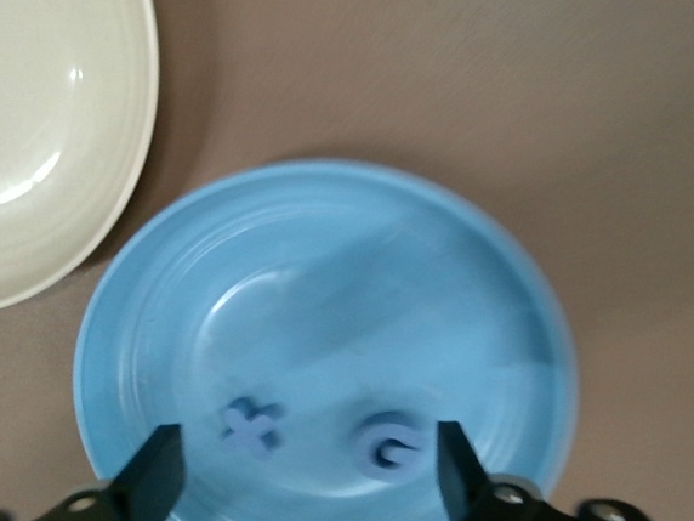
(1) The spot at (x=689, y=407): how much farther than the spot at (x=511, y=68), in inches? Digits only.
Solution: 1.4
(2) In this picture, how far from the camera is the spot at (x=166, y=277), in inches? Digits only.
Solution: 7.7
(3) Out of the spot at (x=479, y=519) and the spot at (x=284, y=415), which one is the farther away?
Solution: spot at (x=284, y=415)
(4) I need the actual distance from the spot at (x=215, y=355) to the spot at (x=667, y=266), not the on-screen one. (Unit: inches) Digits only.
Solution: 7.9
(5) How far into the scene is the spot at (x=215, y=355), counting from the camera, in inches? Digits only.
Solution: 8.2
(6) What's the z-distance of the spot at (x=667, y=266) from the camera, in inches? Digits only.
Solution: 7.9
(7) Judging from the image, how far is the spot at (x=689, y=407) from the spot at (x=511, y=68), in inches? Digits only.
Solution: 6.9
